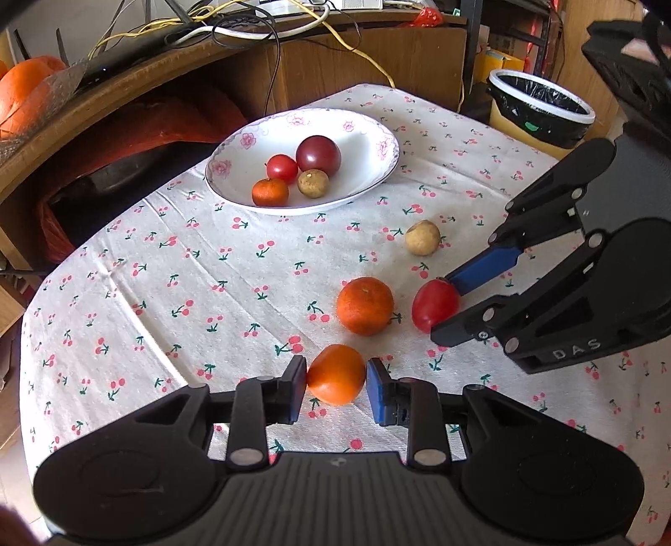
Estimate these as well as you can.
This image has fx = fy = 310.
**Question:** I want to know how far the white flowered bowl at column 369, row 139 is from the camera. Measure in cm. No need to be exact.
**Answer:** 29

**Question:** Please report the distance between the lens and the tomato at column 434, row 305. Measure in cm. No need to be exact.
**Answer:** 17

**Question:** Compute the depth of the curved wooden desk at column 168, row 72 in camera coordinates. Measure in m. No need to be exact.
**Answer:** 0.22

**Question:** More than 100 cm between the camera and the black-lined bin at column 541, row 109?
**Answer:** No.

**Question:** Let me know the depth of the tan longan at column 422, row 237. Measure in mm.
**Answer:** 208

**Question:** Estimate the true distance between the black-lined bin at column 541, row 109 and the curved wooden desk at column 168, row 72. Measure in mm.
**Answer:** 586

